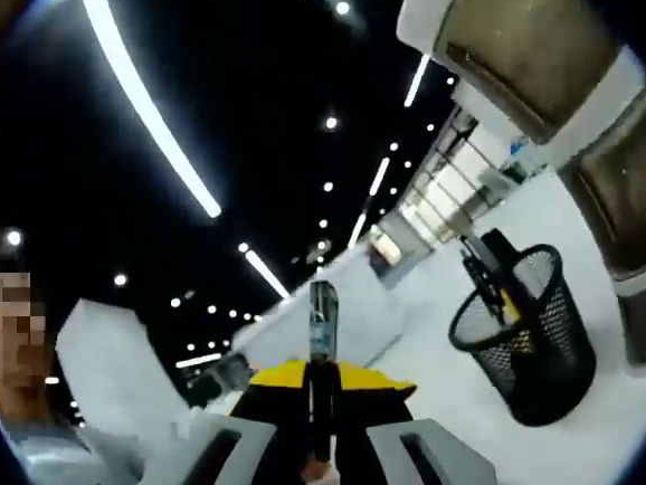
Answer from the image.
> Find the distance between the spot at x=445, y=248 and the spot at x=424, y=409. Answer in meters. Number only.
0.769
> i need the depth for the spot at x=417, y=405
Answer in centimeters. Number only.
19.4
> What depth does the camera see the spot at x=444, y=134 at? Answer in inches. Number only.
170.2
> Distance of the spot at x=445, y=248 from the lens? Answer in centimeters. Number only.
83.6
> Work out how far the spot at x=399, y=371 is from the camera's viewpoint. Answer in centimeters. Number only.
28.8
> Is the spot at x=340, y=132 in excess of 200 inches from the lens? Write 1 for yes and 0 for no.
0
